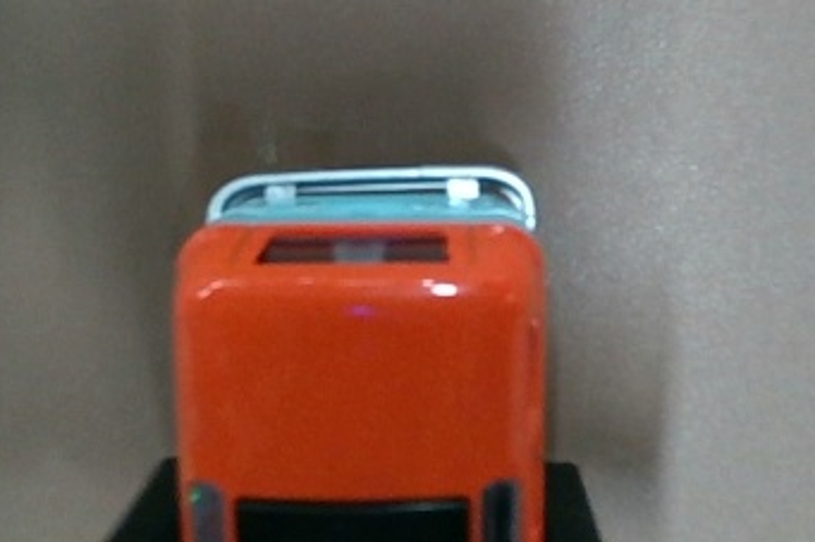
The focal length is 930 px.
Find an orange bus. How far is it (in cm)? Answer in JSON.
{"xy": [364, 309], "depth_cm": 10.6}
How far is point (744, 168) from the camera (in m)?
0.15
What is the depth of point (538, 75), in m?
0.15
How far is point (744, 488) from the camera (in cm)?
16.2
